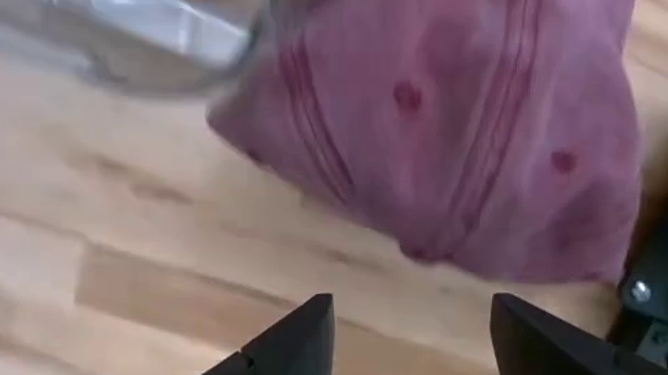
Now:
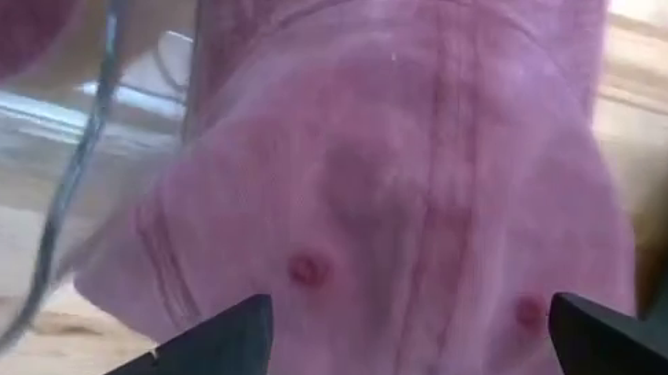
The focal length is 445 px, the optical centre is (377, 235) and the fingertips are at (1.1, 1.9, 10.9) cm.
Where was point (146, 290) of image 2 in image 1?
[280, 109]
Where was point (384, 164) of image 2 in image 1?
[472, 28]
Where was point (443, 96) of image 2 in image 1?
out of view
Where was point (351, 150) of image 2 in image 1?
[448, 18]
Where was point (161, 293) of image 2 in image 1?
[292, 110]
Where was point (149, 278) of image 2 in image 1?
[283, 100]
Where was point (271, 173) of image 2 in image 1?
[391, 27]
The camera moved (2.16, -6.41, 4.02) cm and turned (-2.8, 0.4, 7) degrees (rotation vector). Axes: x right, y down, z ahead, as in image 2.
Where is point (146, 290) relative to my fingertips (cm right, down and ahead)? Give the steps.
Same point in image 1: (280, 109)
Lens distortion: small
Corrected for the turn = (280, 109) rotated by (2.8, -0.4, -7) degrees = (259, 98)
Parallax in y = 98 - 290 = -192 px
Pixels from centre = 98 - 235 = -137 px
Depth = (focal length × move down - pixels from centre × move ahead) / parallax = (445 × (-6.41) - (-137) × 4.02) / (-192) = (-2852.45 - (-550.74)) / (-192) = -2301.71 / (-192) = 12.0 cm
Right of the camera = (x - centre x) × depth / focal length = (146 - 377) × 12.0 / 445 = -6.2 cm
Down from the camera = (y - centre y) × depth / focal length = (290 - 235) × 12.0 / 445 = 1.5 cm
From the fingertips = (right, down, depth) - fingertips = (-6.2, 1.5, 12.0) - (1.1, 1.9, 10.9) = (-7.3, -0.4, 1.1) cm
Between the fingers? no
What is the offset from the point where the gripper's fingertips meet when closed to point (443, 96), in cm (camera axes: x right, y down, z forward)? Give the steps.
Same point in image 1: out of view, so can't triangulate
Estimated depth ≈ 13.8 cm
Right of the camera = (x - centre x) × depth / focal length = (443 - 377) × 13.8 / 445 = 2.0 cm
Down from the camera = (y - centre y) × depth / focal length = (96 - 235) × 13.8 / 445 = -4.3 cm
From the fingertips = (right, down, depth) - fingertips = (2.0, -4.3, 13.8) - (1.1, 1.9, 10.9) = (0.9, -6.2, 2.9) cm
Between the fingers? no
